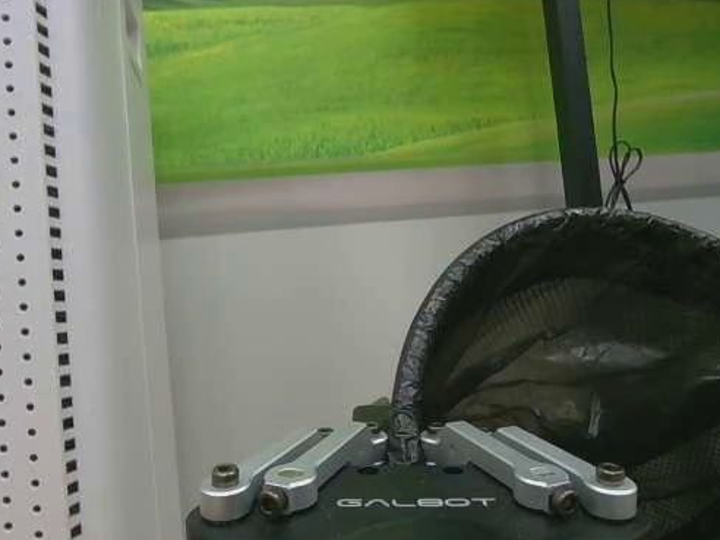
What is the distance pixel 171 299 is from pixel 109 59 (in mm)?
455

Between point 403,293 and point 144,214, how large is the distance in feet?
1.516

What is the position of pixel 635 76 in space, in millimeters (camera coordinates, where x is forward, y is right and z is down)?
(1030, 496, -346)

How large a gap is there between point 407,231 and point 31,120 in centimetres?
62.5

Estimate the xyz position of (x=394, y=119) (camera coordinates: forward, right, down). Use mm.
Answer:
(947, 58, -245)

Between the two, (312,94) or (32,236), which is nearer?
(32,236)

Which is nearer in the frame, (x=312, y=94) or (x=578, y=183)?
(x=578, y=183)

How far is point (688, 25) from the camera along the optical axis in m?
1.057

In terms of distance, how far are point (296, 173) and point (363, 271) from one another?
0.187m

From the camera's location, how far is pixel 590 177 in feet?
2.779

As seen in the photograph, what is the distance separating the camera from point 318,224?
35.83 inches

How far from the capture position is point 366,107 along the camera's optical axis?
942mm

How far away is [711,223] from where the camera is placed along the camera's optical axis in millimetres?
1027

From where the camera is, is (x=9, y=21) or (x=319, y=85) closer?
(x=9, y=21)

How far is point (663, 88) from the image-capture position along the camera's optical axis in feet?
3.404

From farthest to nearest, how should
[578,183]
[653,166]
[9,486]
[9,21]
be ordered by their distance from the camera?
[653,166]
[578,183]
[9,21]
[9,486]

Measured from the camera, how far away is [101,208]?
41.0cm

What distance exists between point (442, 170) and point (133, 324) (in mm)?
617

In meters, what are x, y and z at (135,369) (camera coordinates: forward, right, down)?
(0.456, -0.177, 0.079)

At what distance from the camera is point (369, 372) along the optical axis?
0.902 metres

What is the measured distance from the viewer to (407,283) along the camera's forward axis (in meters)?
0.925

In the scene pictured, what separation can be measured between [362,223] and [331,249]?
2.57 inches

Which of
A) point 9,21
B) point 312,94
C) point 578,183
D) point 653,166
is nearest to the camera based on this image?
point 9,21
